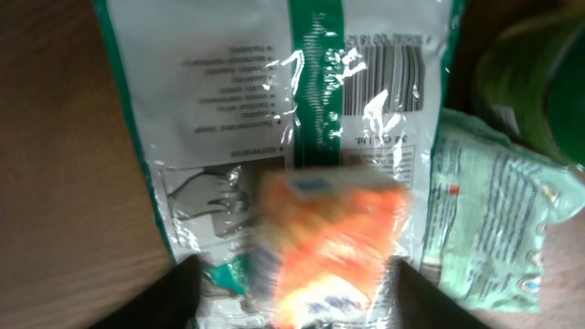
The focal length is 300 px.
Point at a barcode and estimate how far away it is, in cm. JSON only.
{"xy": [393, 72], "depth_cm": 12.3}
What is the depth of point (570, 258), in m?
0.185
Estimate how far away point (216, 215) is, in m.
0.131
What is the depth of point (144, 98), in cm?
11.1
